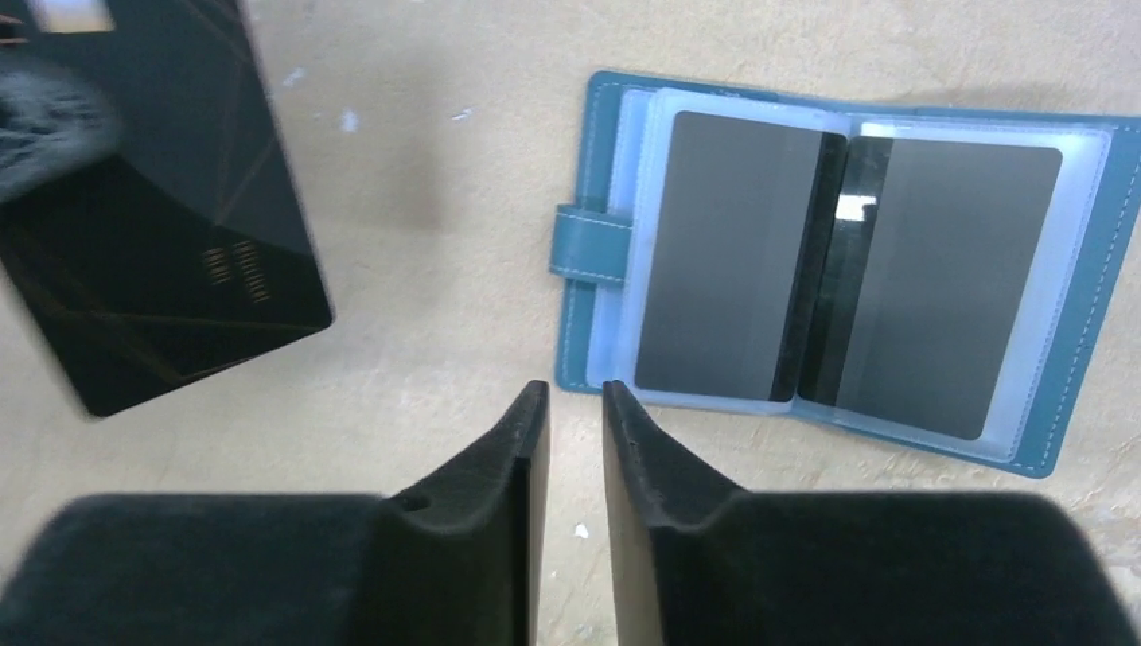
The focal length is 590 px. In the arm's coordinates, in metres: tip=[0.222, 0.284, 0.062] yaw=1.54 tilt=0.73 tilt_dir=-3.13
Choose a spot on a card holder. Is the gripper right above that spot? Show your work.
Card holder: pixel (869, 248)
Spot straight below the gripper: (582, 353)
Error right in the picture ≈ 0.086 m
Error up in the picture ≈ 0.036 m
Picture right, in the arm's axes = (cos(yaw), sin(yaw)) = (cos(1.54), sin(1.54)) = (0.031, 1.000)
Picture up, in the arm's axes = (-sin(yaw), cos(yaw)) = (-1.000, 0.031)
Move = error right × picture right + error up × picture up = 0.086 × (0.031, 1.000) + 0.036 × (-1.000, 0.031) = (-0.033, 0.087) m
New position = tip + move = (0.222, 0.284) + (-0.033, 0.087) = (0.189, 0.371) m
Length of the move = √((-0.033)² + 0.087²) = 0.093 m
Lined up (within 0.02 m)? 0.093 ≥ 0.02, so no
